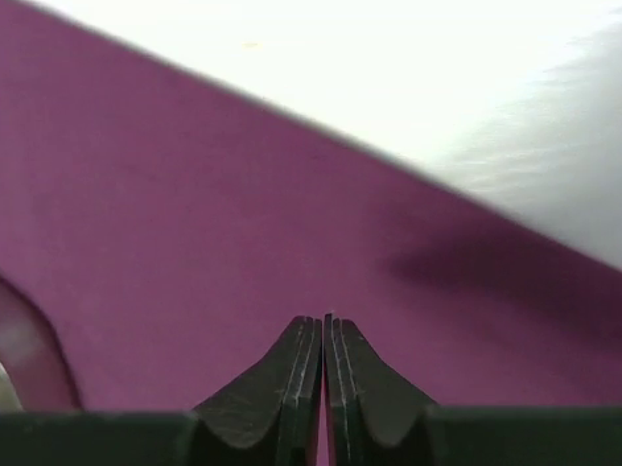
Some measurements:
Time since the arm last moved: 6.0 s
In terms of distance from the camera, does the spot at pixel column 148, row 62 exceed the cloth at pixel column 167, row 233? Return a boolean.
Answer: False
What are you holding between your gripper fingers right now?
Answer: Nothing that can be seen.
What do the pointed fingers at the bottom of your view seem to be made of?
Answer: Hard plastic, by the look of it.
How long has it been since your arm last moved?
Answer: 6.0 seconds
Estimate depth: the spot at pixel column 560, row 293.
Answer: About 5.2 inches
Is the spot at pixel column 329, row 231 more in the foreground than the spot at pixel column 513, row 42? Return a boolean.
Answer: False
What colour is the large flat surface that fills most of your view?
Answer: It is a dark purplish maroon.
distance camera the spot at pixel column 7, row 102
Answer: About 10.5 inches
